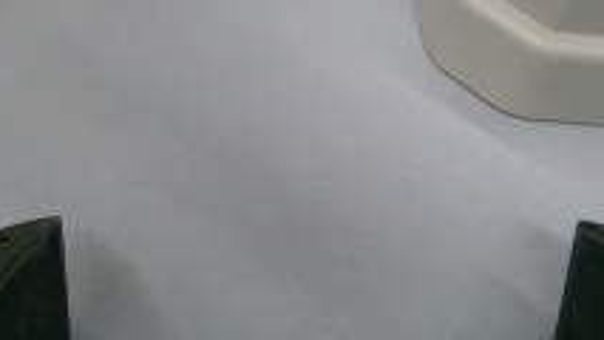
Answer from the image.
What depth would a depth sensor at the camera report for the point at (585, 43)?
Estimated at 11.2 centimetres.
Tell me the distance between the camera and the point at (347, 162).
Depth: 11.8 centimetres.
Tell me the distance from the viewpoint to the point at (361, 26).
13.5 centimetres.
